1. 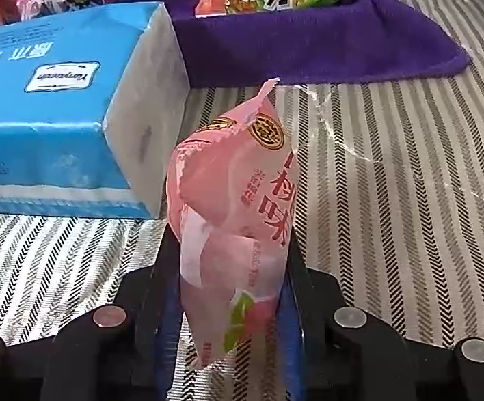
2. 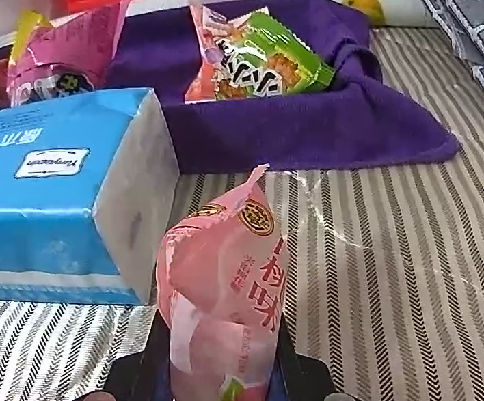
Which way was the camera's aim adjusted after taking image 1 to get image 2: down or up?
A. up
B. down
A
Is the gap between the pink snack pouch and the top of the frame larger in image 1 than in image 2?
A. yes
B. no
B
